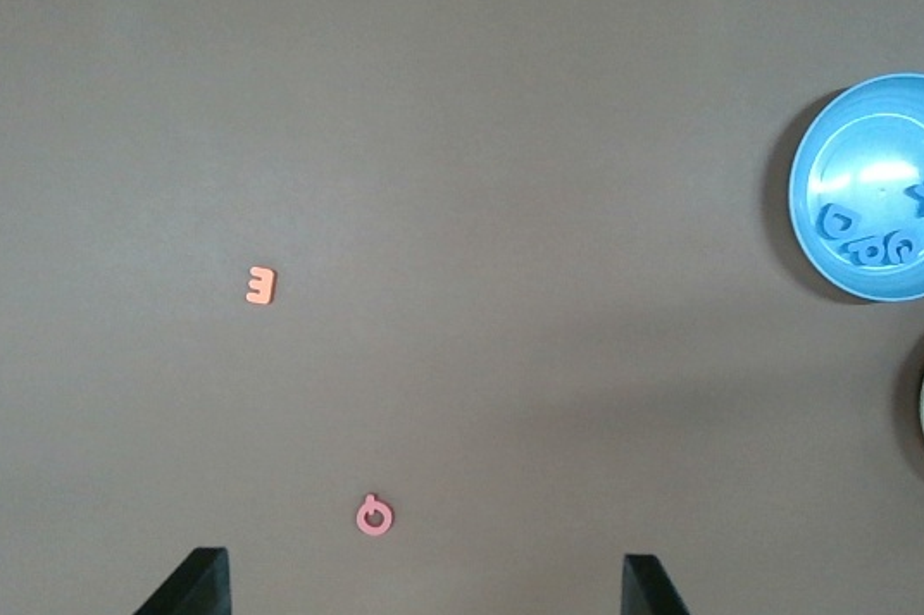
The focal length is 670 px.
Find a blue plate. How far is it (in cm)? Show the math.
Position in the image: (899, 180)
Edges: (899, 74), (899, 300)
Apparent size = 300 - 74 = 226 px
True size: about 19.8 cm
Depth = focal length * true size / apparent size = 670 * 19.8 / 226 = 58.7 cm
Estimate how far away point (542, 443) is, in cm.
62.5
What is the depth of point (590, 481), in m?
0.63
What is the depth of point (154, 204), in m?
0.59
